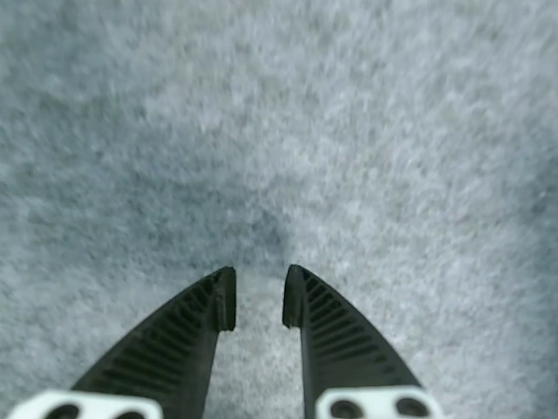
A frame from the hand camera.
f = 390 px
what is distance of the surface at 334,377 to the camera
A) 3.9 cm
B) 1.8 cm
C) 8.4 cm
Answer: C) 8.4 cm
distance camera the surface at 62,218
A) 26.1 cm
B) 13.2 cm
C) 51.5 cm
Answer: B) 13.2 cm
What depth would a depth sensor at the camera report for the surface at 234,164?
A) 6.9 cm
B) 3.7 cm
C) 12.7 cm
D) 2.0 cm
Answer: C) 12.7 cm
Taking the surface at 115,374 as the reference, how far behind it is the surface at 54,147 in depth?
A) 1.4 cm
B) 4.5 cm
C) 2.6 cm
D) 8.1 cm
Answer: B) 4.5 cm
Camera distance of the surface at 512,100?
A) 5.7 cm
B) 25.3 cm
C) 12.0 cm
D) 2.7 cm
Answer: C) 12.0 cm
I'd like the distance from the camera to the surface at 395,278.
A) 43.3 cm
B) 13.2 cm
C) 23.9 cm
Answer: B) 13.2 cm
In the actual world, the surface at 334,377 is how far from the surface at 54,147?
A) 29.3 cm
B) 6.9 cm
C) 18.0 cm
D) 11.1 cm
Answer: D) 11.1 cm
